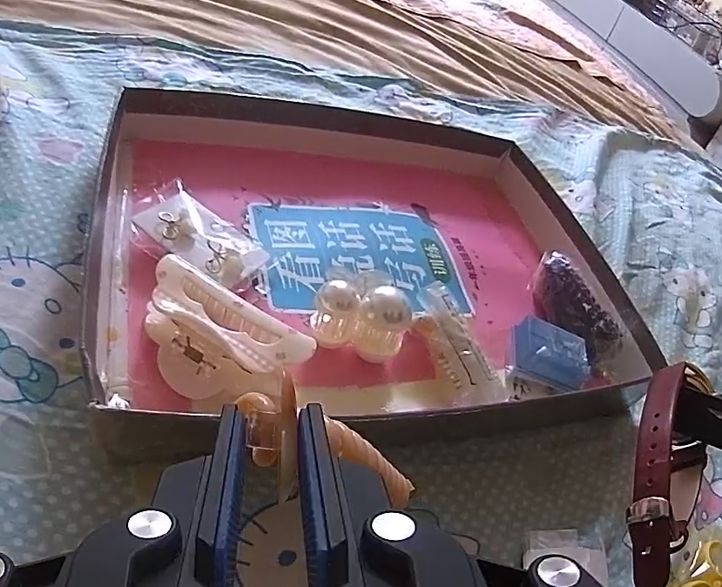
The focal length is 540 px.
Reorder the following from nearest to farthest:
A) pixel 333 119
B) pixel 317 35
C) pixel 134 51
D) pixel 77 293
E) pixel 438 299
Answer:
pixel 77 293 → pixel 438 299 → pixel 333 119 → pixel 134 51 → pixel 317 35

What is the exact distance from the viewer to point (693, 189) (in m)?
0.624

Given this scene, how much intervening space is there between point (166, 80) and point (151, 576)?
39.2cm

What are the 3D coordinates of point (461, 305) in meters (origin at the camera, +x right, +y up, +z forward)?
(0.058, -0.007, 0.307)

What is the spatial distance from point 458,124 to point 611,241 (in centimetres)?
17.3

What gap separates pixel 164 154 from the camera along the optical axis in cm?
31.1

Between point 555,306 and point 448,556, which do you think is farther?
point 555,306

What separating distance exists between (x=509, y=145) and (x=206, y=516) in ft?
1.304

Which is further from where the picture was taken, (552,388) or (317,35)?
(317,35)

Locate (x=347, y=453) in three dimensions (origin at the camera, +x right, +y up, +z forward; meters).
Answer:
(-0.003, -0.041, 0.134)

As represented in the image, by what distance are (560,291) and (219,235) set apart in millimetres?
201

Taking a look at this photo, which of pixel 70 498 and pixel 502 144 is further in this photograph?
pixel 502 144

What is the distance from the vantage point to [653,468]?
0.535 ft

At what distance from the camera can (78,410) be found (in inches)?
7.35

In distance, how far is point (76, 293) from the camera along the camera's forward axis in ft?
0.727

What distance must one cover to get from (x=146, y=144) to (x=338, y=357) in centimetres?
18.8

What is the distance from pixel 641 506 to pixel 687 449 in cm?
4.6

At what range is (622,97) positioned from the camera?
821 mm

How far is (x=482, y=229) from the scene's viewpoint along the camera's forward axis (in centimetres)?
37.3

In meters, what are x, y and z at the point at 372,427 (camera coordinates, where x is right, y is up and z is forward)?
(0.005, -0.049, 0.195)

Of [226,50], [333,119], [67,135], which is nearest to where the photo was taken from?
[67,135]

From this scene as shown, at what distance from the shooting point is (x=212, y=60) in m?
0.423

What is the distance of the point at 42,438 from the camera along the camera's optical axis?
171 mm
